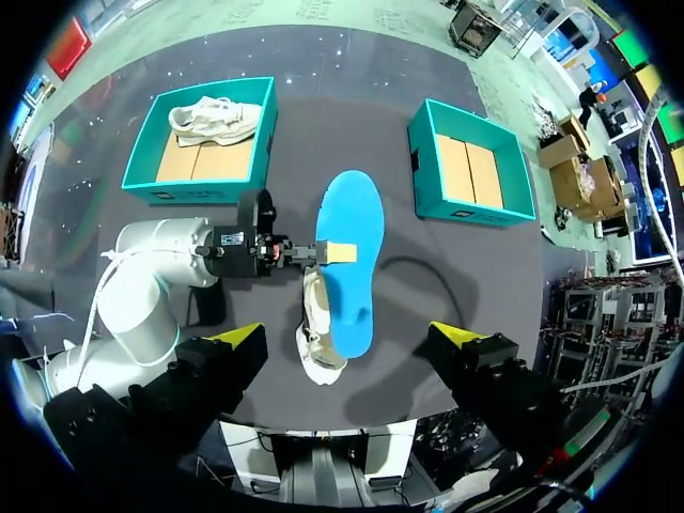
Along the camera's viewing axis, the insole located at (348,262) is 0.277 metres out.
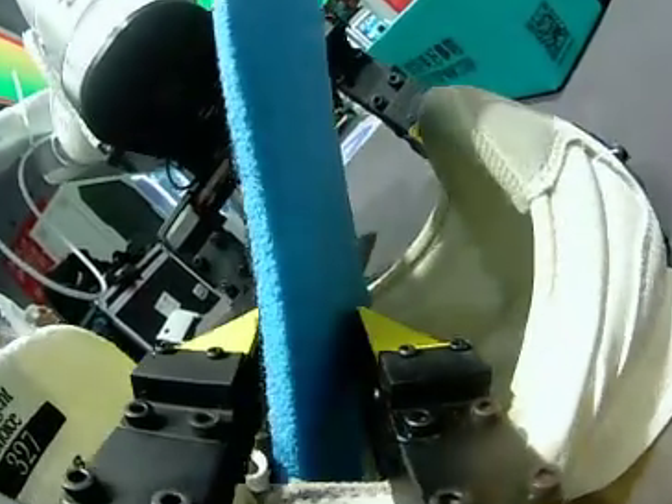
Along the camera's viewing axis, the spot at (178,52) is 0.123 metres out.
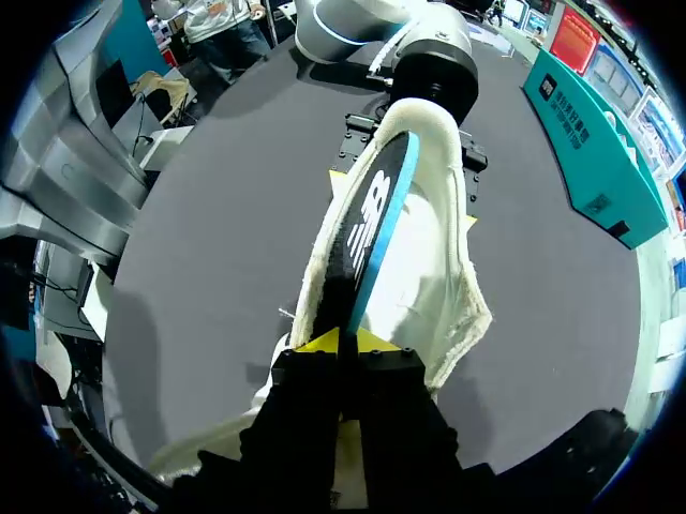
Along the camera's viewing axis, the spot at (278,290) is 0.187 metres out.
